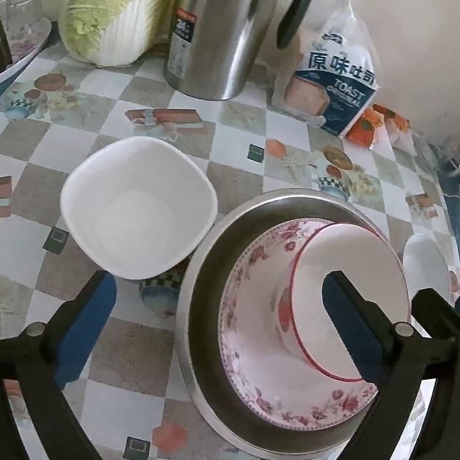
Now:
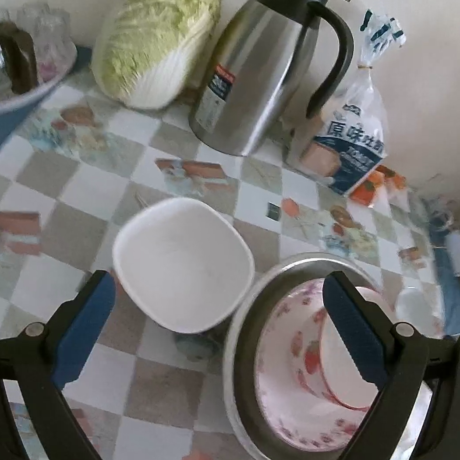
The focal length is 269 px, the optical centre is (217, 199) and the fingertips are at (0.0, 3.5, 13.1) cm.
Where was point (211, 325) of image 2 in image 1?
[165, 269]
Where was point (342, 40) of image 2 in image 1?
out of view
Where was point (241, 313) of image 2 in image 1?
[199, 255]
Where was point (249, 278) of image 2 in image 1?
[210, 216]
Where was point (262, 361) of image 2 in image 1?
[233, 316]
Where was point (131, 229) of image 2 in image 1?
[81, 174]
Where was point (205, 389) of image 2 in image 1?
[174, 350]
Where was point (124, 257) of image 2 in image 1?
[74, 201]
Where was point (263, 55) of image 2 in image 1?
out of view
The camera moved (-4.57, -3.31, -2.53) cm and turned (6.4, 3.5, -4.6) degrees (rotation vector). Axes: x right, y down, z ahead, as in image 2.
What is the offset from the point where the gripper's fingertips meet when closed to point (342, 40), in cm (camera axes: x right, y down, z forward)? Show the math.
Match in image 1: out of view, so can't triangulate
Estimated depth ≈ 22.8 cm
Right of the camera ≈ 13.4 cm
Down from the camera ≈ -16.9 cm
Offset = (right, down, depth) - fingertips = (13.4, -16.9, 22.8) - (0.0, 3.5, 13.1) = (13.4, -20.4, 9.7) cm
Is that point where the fingertips would close? no
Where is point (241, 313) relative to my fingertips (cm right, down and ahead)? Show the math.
Match in image 1: (199, 255)
Lens distortion: small
With the camera's turn undone = (199, 255) rotated by (-6.4, -3.5, 4.6) degrees = (176, 285)
Disparity in x = 176 - 241 = -65 px
Pixels from centre = 176 - 217 = -41 px
Depth = (focal length * move right - pixels from centre * move ahead) / disparity = (269 * (-4.57) - (-41) * (-2.53)) / (-65) = (-1229.33 - 103.73) / (-65) = -1333.06 / (-65) = 20.5 cm
Right of the camera ≈ 1.9 cm
Down from the camera ≈ 9.2 cm
Offset = (right, down, depth) - fingertips = (1.9, 9.2, 20.5) - (0.0, 3.5, 13.1) = (1.9, 5.7, 7.4) cm
Is that point where the fingertips would close? no
